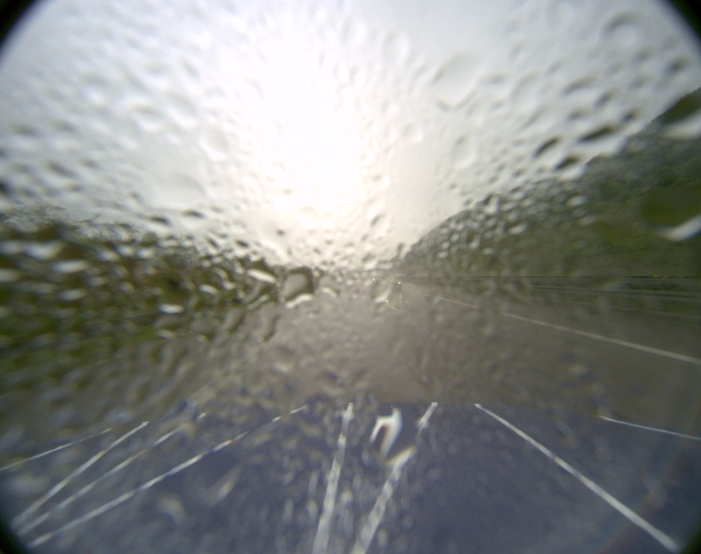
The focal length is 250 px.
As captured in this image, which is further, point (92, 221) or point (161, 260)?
point (161, 260)

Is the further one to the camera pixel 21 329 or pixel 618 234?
pixel 618 234

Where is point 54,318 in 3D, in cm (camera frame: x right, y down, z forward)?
(-979, 128, 810)

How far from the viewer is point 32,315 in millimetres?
7807

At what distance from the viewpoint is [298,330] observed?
791 centimetres

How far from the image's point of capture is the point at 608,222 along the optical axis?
4931 centimetres

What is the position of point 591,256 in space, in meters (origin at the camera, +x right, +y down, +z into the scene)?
(37.11, -3.66, 38.10)

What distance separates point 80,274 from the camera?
10.9 meters

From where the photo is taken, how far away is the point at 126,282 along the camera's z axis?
12288 millimetres

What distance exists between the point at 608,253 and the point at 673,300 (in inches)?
1502

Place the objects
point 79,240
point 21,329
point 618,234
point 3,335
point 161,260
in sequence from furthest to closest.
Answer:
1. point 618,234
2. point 161,260
3. point 79,240
4. point 21,329
5. point 3,335

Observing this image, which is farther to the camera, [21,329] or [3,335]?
[21,329]

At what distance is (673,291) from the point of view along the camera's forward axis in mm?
9329

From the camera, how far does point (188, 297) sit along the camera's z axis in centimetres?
1448

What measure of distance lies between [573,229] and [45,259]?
8157 centimetres

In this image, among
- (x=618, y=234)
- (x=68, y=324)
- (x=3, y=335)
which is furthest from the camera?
(x=618, y=234)

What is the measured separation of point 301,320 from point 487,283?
17101 mm

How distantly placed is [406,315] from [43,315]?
41.0 ft

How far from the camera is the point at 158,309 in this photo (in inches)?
462

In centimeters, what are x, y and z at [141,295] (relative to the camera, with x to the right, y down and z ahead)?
(-1023, 76, 1198)

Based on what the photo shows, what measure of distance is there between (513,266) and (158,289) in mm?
60811

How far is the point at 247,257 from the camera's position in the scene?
3316cm

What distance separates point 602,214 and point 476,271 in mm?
28484
